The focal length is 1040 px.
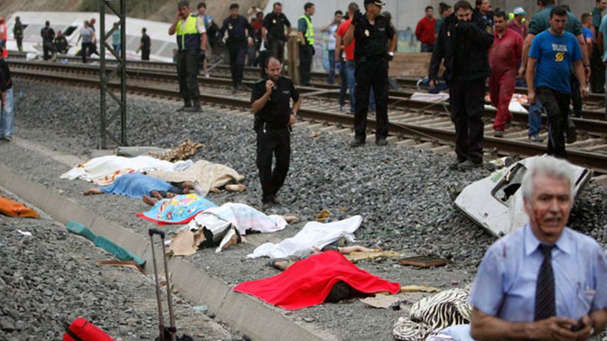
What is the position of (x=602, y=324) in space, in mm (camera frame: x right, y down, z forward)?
(1128, 582, 3936)

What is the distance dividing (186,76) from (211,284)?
12278 millimetres

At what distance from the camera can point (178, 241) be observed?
1054cm

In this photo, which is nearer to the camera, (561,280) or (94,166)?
(561,280)

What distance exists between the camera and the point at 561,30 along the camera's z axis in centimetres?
1152

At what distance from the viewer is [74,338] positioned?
6.69 m

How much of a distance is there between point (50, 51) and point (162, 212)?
1327 inches

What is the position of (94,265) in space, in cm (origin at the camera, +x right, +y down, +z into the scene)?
(-217, 99, 1081)

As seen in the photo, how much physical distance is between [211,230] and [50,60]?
33.2 m

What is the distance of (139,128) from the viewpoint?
2045cm

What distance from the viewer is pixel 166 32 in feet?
159

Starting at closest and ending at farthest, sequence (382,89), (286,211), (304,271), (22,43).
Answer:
(304,271) < (286,211) < (382,89) < (22,43)

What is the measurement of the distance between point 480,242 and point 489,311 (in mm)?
5945

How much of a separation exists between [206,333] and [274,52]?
17.2 metres

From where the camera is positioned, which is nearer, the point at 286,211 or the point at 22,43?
the point at 286,211

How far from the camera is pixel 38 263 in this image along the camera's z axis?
10002 millimetres

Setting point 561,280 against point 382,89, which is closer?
point 561,280

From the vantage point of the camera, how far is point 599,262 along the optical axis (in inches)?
155

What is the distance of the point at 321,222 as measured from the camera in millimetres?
11477

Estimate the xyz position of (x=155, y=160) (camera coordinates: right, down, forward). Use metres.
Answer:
(-2.18, -0.15, 15.38)

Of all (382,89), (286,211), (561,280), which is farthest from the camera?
(382,89)

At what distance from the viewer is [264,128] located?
12.0 m

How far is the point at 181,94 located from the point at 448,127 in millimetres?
6993
